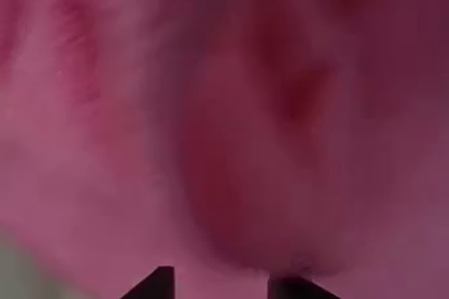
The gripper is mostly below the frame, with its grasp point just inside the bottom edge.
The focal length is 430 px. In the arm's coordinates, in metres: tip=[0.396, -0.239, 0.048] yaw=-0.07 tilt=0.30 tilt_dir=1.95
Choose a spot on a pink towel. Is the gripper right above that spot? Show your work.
Pink towel: at (333, 123)
Spot straight below the gripper: (233, 258)
Offset right in the picture ≈ 0.033 m
Offset up in the picture ≈ 0.045 m
Picture right, in the arm's axes = (cos(yaw), sin(yaw)) = (cos(-0.07), sin(-0.07)) = (0.998, -0.070)
Picture up, in the arm's axes = (-sin(yaw), cos(yaw)) = (0.070, 0.998)
Move = offset right × picture right + offset up × picture up = 0.033 × (0.998, -0.070) + 0.045 × (0.070, 0.998) = (0.036, 0.043) m
New position = tip + move = (0.396, -0.239) + (0.036, 0.043) = (0.432, -0.196) m
Distance to move = √(0.036² + 0.043²) = 0.056 m
Lined up (within 0.02 m)? 0.056 ≥ 0.02, so no
